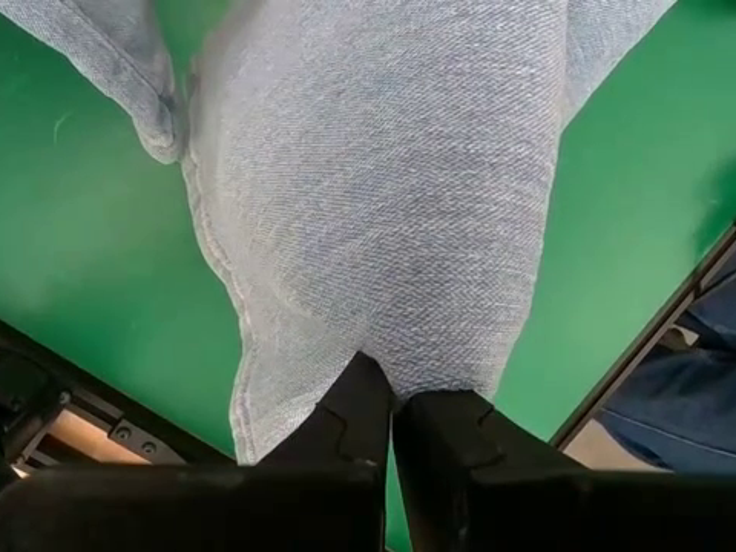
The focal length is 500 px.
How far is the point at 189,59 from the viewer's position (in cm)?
30.1

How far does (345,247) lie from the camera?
102mm

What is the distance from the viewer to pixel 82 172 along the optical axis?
302 millimetres

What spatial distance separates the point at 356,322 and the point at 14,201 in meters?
0.300

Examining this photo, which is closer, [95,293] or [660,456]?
[95,293]

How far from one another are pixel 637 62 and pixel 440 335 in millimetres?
369

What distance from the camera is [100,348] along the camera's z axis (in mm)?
324

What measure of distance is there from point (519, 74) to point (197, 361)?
0.306 meters

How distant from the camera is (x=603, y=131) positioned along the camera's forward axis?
378 mm

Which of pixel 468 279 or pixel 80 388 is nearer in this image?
pixel 468 279

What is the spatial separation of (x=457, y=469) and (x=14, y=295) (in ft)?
1.129

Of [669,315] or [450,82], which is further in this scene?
[669,315]

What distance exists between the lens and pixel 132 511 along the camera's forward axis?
0.034m

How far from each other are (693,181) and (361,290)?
40.3 centimetres

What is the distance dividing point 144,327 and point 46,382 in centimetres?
6.8

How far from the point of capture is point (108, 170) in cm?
30.5

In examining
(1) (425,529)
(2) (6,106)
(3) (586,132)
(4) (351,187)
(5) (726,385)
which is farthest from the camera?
(5) (726,385)

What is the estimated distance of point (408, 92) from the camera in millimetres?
96

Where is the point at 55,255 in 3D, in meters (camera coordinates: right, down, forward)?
(-0.204, -0.014, 0.307)

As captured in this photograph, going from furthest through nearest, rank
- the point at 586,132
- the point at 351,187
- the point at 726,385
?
the point at 726,385, the point at 586,132, the point at 351,187

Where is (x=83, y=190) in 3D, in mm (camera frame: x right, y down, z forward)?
(-183, -55, 304)

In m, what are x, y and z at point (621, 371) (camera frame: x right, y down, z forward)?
(0.205, 0.078, 0.419)

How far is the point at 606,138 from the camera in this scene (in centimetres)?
38.0
